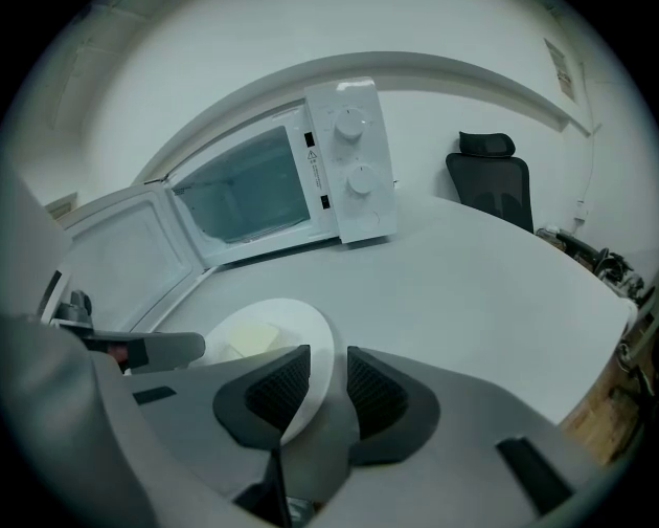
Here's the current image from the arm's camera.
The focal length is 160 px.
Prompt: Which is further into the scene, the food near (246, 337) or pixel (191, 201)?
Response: Pixel (191, 201).

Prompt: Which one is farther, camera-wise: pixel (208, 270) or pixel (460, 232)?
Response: Pixel (208, 270).

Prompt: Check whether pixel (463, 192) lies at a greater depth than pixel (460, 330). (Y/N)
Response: Y.

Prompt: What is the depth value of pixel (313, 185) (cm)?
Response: 24.1 centimeters.

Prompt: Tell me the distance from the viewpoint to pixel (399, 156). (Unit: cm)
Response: 72.9 centimeters.

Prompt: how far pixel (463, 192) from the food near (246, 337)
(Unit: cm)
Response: 102.7 centimeters.

